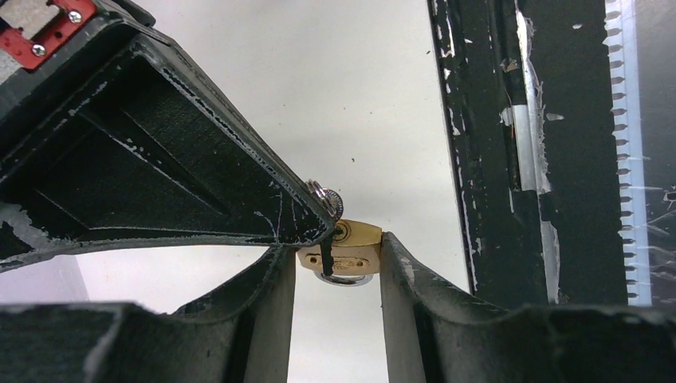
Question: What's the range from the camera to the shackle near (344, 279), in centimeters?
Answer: 16 cm

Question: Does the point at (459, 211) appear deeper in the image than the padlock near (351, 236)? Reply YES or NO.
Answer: YES

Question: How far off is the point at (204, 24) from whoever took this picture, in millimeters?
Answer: 388 mm

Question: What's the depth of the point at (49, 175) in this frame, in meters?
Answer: 0.10 m

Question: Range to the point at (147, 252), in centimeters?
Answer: 54 cm

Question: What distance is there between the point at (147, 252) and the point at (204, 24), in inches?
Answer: 14 in

